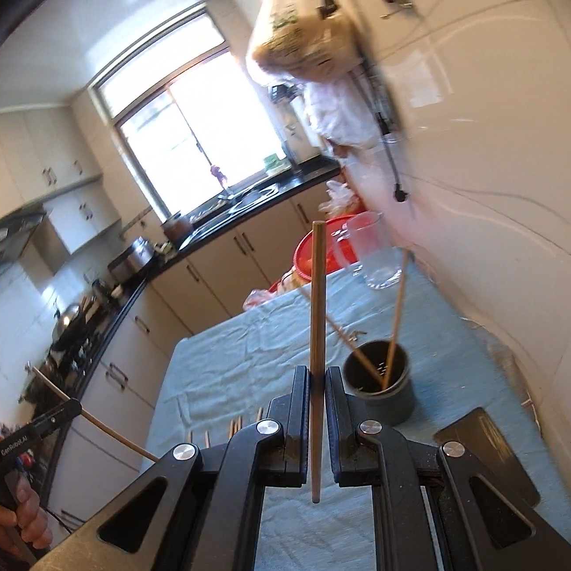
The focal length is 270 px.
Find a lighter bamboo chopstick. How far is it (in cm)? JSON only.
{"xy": [406, 254], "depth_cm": 60.7}
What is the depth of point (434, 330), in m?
0.422
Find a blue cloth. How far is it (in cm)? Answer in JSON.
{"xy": [225, 371], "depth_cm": 56.9}
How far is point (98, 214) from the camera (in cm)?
151.1
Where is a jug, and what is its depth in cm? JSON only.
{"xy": [367, 233], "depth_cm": 49.4}
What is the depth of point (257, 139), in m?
1.739
